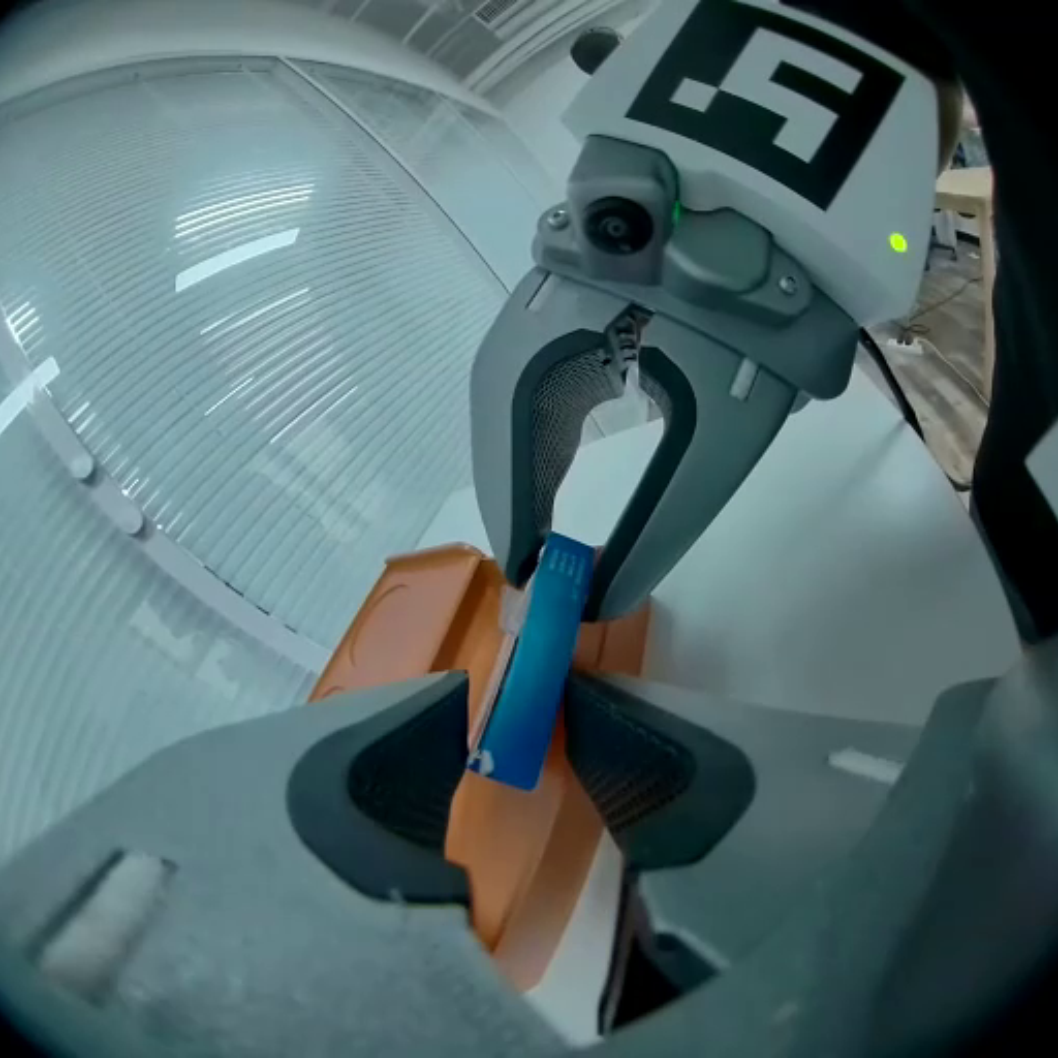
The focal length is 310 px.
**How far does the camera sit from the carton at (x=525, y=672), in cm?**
7.4

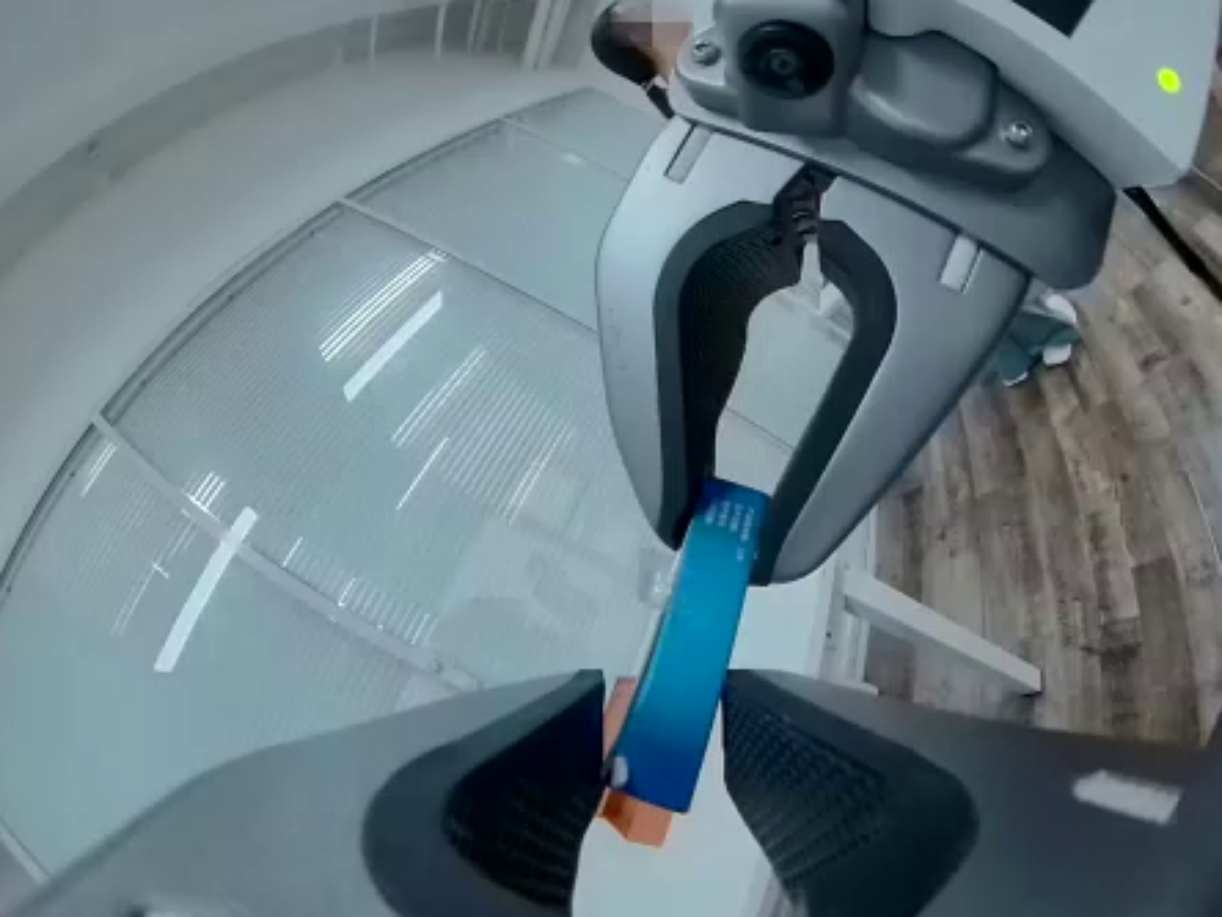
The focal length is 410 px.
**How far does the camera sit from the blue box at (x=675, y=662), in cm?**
9.7

